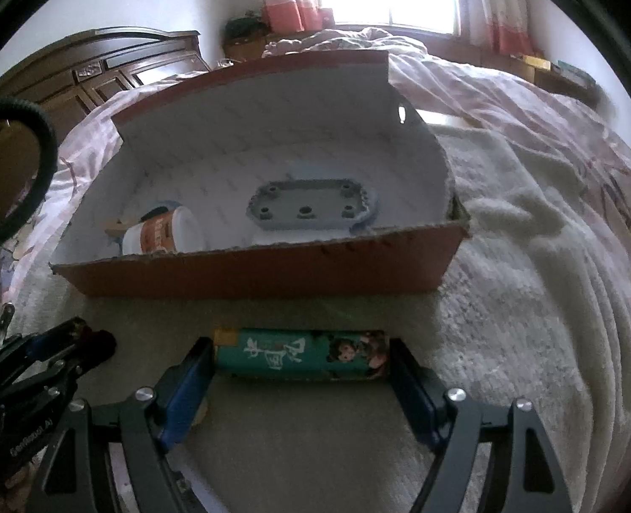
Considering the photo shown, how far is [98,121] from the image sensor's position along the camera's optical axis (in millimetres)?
399

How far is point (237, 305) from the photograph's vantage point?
0.139m

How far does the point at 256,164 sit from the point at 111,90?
3.837ft

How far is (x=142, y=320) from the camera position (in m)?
0.140

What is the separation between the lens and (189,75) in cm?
67.0

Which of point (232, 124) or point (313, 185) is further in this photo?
point (232, 124)

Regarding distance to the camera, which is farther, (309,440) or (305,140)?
(305,140)

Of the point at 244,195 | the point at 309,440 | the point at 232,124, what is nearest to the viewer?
the point at 309,440

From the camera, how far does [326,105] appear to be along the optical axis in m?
0.200

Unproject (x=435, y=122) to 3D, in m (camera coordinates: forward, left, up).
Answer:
(0.259, -0.146, 0.163)

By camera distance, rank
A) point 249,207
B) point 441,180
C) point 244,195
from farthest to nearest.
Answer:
point 244,195
point 249,207
point 441,180

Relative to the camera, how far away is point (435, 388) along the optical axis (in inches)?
2.92

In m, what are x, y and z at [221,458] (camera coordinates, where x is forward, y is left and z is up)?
(0.091, 0.044, -0.097)

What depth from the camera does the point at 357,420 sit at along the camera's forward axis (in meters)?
0.099

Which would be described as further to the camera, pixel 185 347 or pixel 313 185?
pixel 313 185

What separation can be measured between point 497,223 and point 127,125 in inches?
13.58

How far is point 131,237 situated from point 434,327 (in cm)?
17.9

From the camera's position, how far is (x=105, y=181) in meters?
0.186

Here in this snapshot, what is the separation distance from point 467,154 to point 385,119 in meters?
0.087

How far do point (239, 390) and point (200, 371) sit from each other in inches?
1.31

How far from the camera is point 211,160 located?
23.6 centimetres

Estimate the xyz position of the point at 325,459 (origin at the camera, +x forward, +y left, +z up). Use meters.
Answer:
(0.090, -0.006, -0.090)

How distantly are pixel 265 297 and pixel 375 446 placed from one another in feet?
0.310
